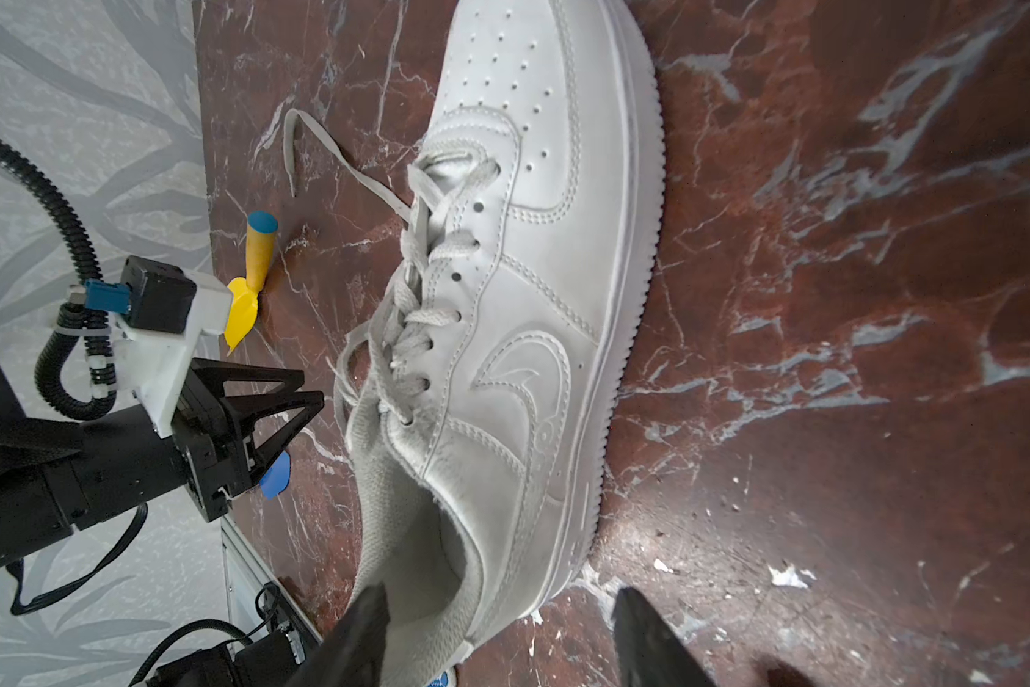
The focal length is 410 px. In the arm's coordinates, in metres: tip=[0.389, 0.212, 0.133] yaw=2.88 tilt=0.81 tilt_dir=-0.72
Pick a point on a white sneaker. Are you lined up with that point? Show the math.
White sneaker: at (499, 331)
Going straight down, the gripper lands at: (678, 459)
Gap right in the picture ~ -0.044 m
Gap up in the picture ~ 0.055 m
Picture right, in the arm's axes = (cos(yaw), sin(yaw)) = (cos(2.88), sin(2.88)) = (-0.966, 0.259)
Picture up, in the arm's axes = (-sin(yaw), cos(yaw)) = (-0.259, -0.966)
Move = gap right * picture right + gap up * picture up = -0.044 * (-0.966, 0.259) + 0.055 * (-0.259, -0.966) = (0.028, -0.065) m
Target = tip + move = (0.389, 0.212) + (0.028, -0.065) = (0.417, 0.147) m
Distance to move = sqrt(0.028**2 + (-0.065)**2) = 0.071 m
Lined up (within 0.02 m)? 0.071 >= 0.02, so no
